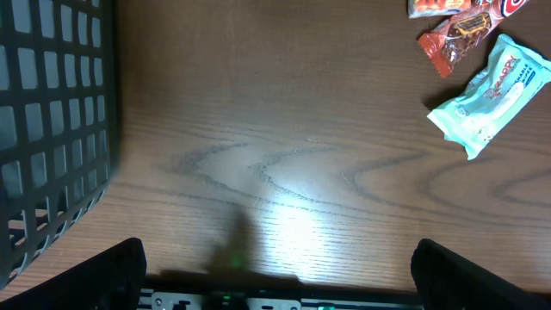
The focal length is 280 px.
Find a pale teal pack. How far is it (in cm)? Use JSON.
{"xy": [471, 117], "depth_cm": 29.2}
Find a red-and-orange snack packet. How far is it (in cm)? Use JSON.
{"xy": [446, 43], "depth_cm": 29.5}
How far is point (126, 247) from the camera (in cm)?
8.6
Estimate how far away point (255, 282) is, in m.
0.394
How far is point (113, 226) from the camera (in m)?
0.378
